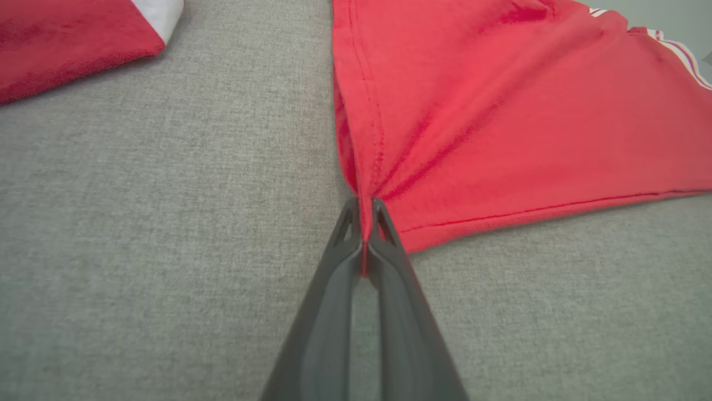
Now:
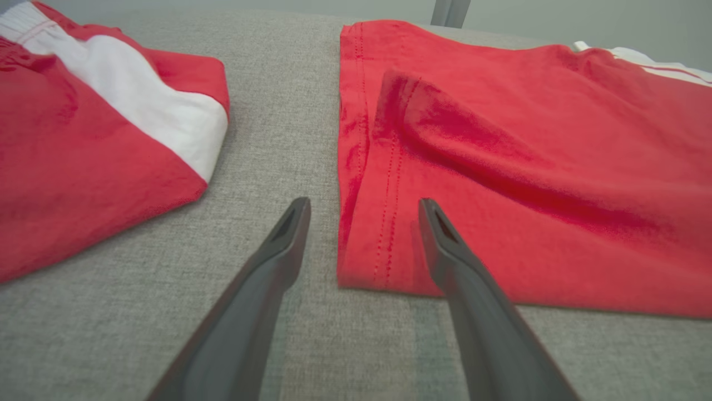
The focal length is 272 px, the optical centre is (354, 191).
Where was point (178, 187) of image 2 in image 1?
[139, 39]
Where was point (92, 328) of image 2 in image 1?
[62, 137]
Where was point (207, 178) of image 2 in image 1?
[165, 39]
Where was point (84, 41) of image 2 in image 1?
out of view
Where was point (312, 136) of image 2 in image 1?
[261, 25]
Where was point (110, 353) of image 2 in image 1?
[80, 152]
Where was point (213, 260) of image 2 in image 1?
[172, 97]
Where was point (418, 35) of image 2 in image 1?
out of view
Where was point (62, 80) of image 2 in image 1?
out of view
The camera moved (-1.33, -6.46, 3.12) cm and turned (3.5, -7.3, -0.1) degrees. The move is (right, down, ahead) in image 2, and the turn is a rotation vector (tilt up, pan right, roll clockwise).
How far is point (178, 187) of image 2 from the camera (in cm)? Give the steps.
Match in image 1: (139, 39)
Lens distortion: too large to triangulate
Depth by eye: about 11.4 cm
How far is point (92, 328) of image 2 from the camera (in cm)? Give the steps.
Match in image 1: (62, 137)
Lens distortion: too large to triangulate
Depth by eye: about 9.2 cm
